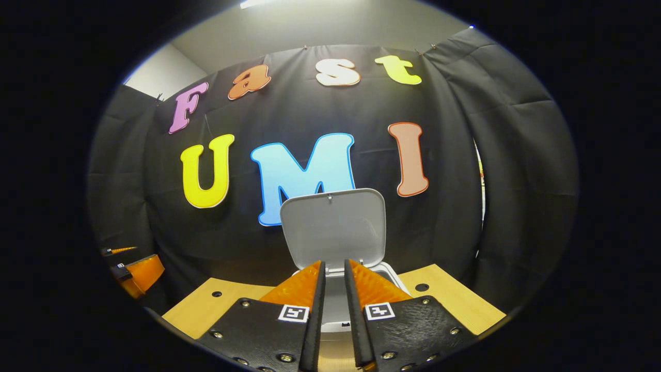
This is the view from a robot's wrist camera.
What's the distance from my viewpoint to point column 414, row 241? approx. 58.6 centimetres
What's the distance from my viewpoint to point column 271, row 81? approx. 51.5 centimetres
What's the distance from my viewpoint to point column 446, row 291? approx. 38.0 centimetres
